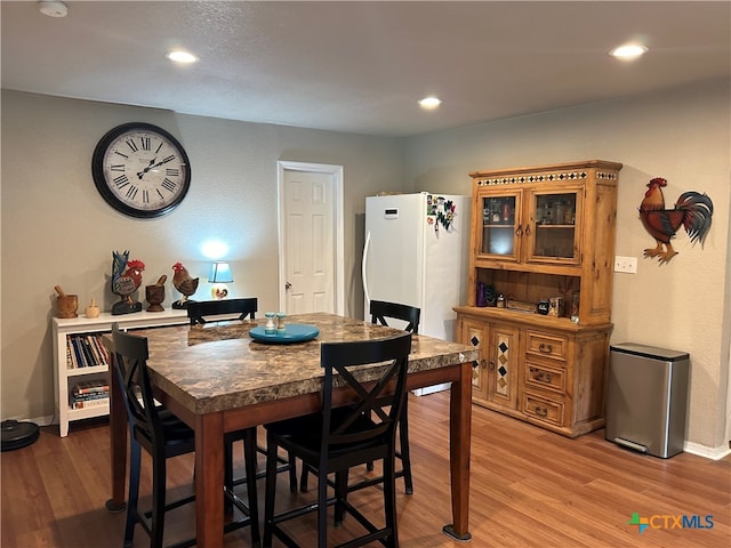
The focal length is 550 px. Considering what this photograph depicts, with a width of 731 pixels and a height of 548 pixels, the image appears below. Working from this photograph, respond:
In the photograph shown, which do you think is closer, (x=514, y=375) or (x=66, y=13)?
(x=66, y=13)

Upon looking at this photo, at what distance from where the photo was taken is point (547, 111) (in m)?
4.45

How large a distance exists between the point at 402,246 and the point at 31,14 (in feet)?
10.6

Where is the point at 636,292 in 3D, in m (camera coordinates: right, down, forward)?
(1.96, 0.14, 3.95)

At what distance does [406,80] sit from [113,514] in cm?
298

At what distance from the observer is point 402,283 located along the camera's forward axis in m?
4.96

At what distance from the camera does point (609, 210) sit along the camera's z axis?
3988mm

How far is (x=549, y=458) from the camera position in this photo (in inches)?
141

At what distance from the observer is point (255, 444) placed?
8.51ft

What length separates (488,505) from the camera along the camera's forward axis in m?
2.96

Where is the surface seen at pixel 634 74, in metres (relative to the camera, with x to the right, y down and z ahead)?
(1.64, -1.22, 3.34)

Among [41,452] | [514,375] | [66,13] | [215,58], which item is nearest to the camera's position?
[66,13]

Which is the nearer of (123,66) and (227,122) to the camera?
(123,66)

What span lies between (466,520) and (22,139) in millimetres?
3829

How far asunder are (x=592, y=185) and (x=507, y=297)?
51.2 inches

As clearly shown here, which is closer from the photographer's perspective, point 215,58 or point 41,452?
point 215,58

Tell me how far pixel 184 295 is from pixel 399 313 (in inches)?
81.1

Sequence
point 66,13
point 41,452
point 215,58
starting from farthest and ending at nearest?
point 41,452 → point 215,58 → point 66,13

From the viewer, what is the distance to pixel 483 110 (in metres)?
4.37

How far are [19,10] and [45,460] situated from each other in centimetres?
262

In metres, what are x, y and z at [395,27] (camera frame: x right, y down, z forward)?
(0.14, -1.14, 2.52)

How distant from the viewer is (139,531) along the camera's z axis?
8.75ft

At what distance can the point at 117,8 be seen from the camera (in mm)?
2316
